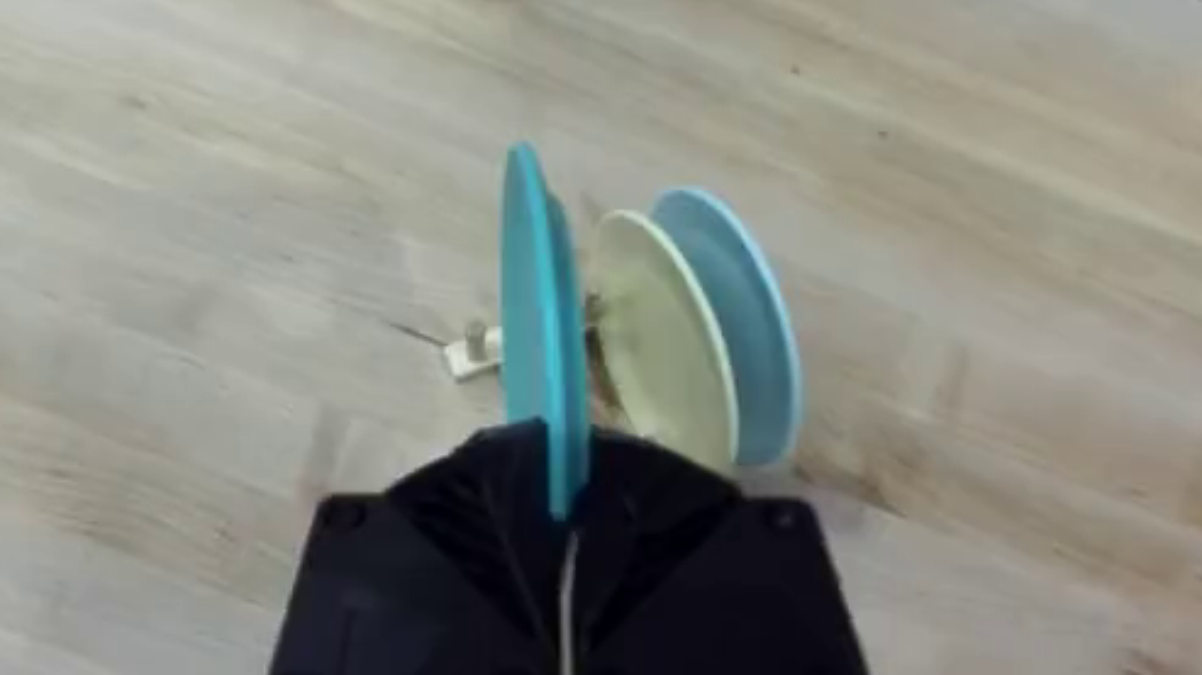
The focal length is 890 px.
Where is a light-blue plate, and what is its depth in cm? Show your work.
Pixel: (722, 252)
Edge pixels: (693, 188), (786, 455)
Size in the image = √((786 - 693)² + (455 - 188)²) = 283 px
Real size ≈ 10.3 cm
Depth = focal length · real size / size in the image = 890 · 10.3 / 283 = 32.4 cm
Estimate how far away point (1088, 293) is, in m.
0.44
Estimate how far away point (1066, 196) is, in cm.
44.4
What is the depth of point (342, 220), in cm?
41.8
